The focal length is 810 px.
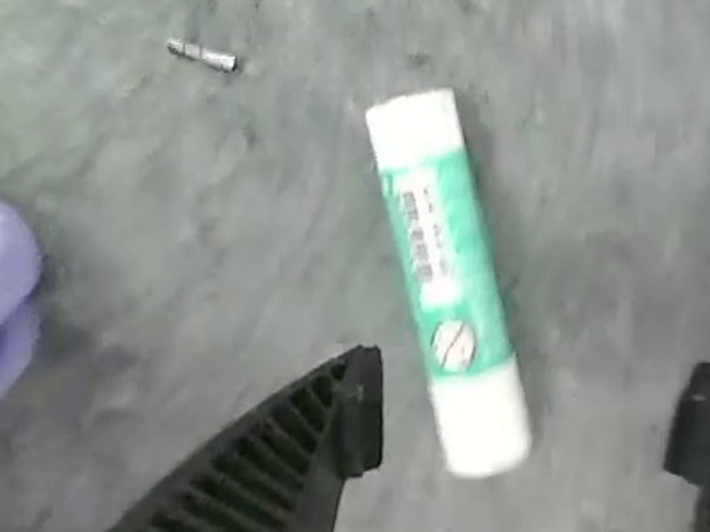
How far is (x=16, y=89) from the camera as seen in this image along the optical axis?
0.192m

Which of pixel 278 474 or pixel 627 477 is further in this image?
pixel 627 477

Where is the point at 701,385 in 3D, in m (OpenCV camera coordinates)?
(0.051, 0.018, 0.117)

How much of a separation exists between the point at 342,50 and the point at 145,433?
10.3cm

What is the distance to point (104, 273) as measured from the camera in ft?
0.648

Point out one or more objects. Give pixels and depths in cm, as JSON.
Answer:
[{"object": "green-and-white glue stick", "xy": [447, 280], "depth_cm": 18.8}]

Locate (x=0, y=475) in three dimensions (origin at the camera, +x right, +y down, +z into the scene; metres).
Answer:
(-0.084, 0.050, 0.203)

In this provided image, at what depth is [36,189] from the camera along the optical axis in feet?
0.641

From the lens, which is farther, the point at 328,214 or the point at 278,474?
the point at 328,214

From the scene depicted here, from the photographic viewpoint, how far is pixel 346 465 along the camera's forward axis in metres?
0.122

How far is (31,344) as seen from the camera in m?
0.199

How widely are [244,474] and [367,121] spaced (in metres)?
0.107

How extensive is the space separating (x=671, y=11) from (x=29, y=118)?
0.153 meters

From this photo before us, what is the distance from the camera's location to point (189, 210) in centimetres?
19.5

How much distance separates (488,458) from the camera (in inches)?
7.60

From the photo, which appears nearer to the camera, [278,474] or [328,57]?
[278,474]

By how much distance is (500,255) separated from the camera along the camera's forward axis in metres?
0.195

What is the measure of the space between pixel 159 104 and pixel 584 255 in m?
0.108
